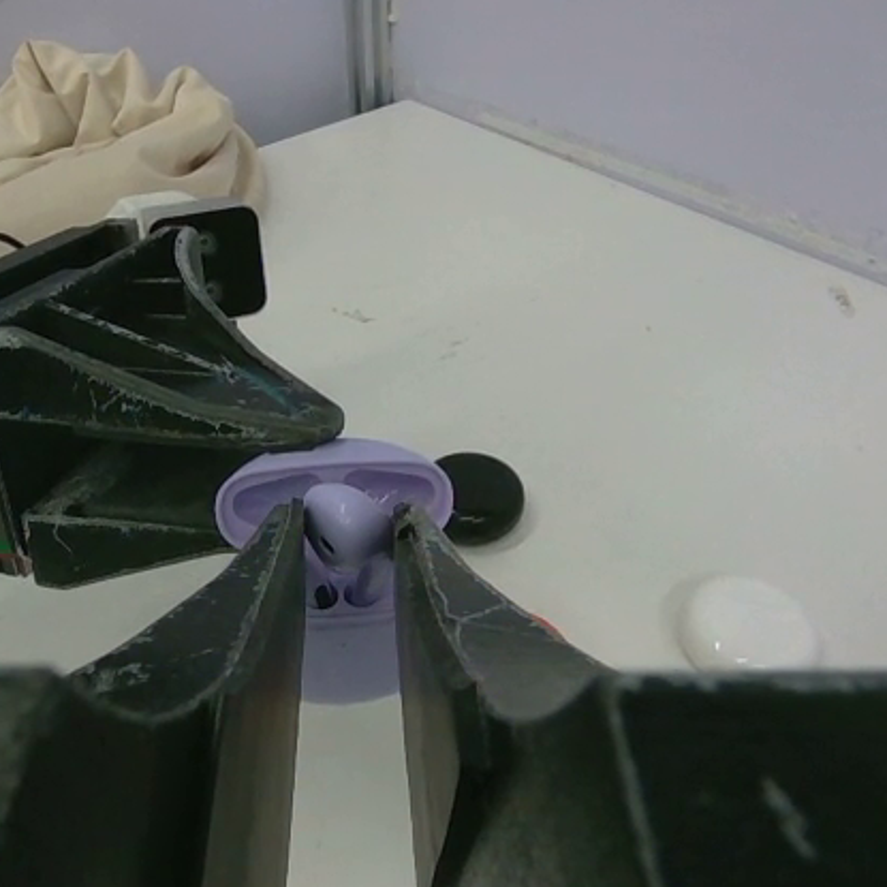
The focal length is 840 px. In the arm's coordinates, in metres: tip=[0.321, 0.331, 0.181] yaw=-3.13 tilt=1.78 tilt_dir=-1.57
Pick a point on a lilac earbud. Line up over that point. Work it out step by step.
Lilac earbud: at (345, 524)
Where the gripper would land: (350, 518)
Gap right in the picture ≈ -0.001 m
Gap up in the picture ≈ -0.004 m
Picture right, in the arm's axes = (cos(yaw), sin(yaw)) = (cos(-3.13), sin(-3.13)) = (-1.000, -0.012)
Picture up, in the arm's axes = (-sin(yaw), cos(yaw)) = (0.012, -1.000)
Move = gap right × picture right + gap up × picture up = -0.001 × (-1.000, -0.012) + (-0.004) × (0.012, -1.000) = (0.001, 0.004) m
Target = tip + move = (0.321, 0.331) + (0.001, 0.004) = (0.322, 0.335) m
Length of the move = √(0.001² + 0.004²) = 0.004 m
Lined up to begin with (within 0.02 m)? 0.004 < 0.02, so yes
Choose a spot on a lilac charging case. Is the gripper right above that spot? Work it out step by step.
Lilac charging case: at (362, 473)
Where the gripper would land: (350, 518)
Gap right in the picture ≈ 0.002 m
Gap up in the picture ≈ 0.017 m
Picture right, in the arm's axes = (cos(yaw), sin(yaw)) = (cos(-3.13), sin(-3.13)) = (-1.000, -0.012)
Picture up, in the arm's axes = (-sin(yaw), cos(yaw)) = (0.012, -1.000)
Move = gap right × picture right + gap up × picture up = 0.002 × (-1.000, -0.012) + 0.017 × (0.012, -1.000) = (-0.002, -0.017) m
Target = tip + move = (0.321, 0.331) + (-0.002, -0.017) = (0.319, 0.314) m
Length of the move = √((-0.002)² + (-0.017)²) = 0.017 m
Lined up (within 0.02 m)? 0.017 < 0.02, so yes
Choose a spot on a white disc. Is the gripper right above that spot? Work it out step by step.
White disc: at (740, 620)
Where the gripper would land: (350, 518)
Gap right in the picture ≈ 0.141 m
Gap up in the picture ≈ 0.088 m, after correcting for the viewing angle (in raw pixels, the point is below the landing spot)
Picture right, in the arm's axes = (cos(yaw), sin(yaw)) = (cos(-3.13), sin(-3.13)) = (-1.000, -0.012)
Picture up, in the arm's axes = (-sin(yaw), cos(yaw)) = (0.012, -1.000)
Move = gap right × picture right + gap up × picture up = 0.141 × (-1.000, -0.012) + 0.088 × (0.012, -1.000) = (-0.140, -0.090) m
Target = tip + move = (0.321, 0.331) + (-0.140, -0.090) = (0.181, 0.241) m
Length of the move = √((-0.140)² + (-0.090)²) = 0.166 m
Lined up (within 0.02 m)? 0.166 ≥ 0.02, so no
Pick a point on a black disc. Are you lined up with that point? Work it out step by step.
Black disc: at (479, 490)
Where the gripper would land: (350, 518)
Gap right in the picture ≈ 0.052 m
Gap up in the picture ≈ 0.163 m
Picture right, in the arm's axes = (cos(yaw), sin(yaw)) = (cos(-3.13), sin(-3.13)) = (-1.000, -0.012)
Picture up, in the arm's axes = (-sin(yaw), cos(yaw)) = (0.012, -1.000)
Move = gap right × picture right + gap up × picture up = 0.052 × (-1.000, -0.012) + 0.163 × (0.012, -1.000) = (-0.050, -0.164) m
Target = tip + move = (0.321, 0.331) + (-0.050, -0.164) = (0.271, 0.167) m
Length of the move = √((-0.050)² + (-0.164)²) = 0.171 m
Lined up (within 0.02 m)? 0.171 ≥ 0.02, so no
